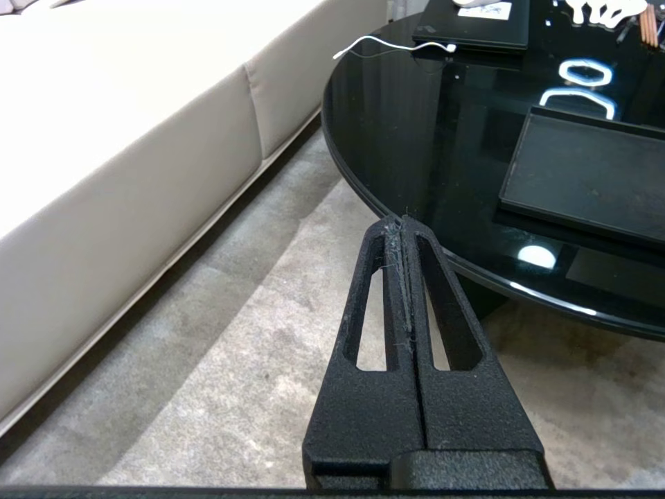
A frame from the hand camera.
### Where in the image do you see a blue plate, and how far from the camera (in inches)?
I can't see the blue plate here.

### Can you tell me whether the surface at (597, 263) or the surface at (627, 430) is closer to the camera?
Looks like the surface at (597, 263).

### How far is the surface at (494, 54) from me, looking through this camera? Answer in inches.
33.5 in.

